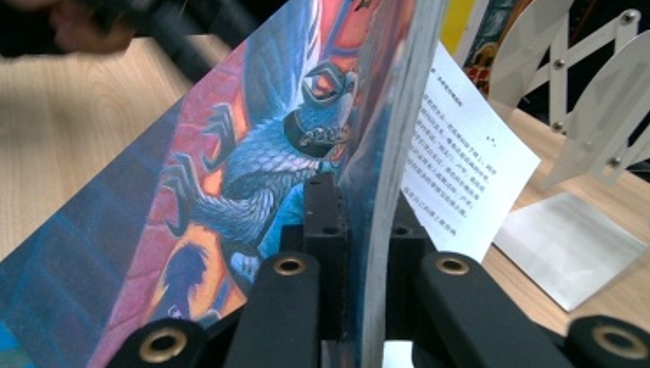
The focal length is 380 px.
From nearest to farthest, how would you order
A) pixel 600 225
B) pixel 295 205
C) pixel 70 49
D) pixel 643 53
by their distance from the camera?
pixel 295 205 < pixel 70 49 < pixel 643 53 < pixel 600 225

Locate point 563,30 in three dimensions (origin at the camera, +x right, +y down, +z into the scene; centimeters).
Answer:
(21.6, -13.9, 34.5)

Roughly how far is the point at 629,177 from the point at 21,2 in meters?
0.550

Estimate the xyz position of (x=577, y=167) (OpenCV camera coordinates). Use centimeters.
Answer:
(23.3, -1.5, 35.5)

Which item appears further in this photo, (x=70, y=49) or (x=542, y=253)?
(x=542, y=253)

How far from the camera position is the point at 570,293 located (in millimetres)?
266

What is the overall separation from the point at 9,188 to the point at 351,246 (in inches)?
11.09

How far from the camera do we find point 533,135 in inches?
17.78

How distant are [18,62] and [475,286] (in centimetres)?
49.3

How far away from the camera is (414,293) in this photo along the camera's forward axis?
7.6cm

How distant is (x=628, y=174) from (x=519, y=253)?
22.7cm

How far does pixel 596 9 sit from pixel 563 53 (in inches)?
71.83

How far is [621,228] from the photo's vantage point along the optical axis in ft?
1.098

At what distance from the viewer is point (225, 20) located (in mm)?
224

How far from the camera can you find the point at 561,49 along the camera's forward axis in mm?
352

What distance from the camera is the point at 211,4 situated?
0.221 m

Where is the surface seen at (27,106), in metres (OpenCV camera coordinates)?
(-0.267, -0.070, 0.331)

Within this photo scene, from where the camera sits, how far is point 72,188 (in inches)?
10.42

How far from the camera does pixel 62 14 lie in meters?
0.221

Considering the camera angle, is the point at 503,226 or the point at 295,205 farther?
the point at 503,226

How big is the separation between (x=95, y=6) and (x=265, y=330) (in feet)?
0.727

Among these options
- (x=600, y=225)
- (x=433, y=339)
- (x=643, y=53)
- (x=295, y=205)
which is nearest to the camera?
(x=433, y=339)

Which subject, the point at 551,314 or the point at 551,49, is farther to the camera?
the point at 551,49
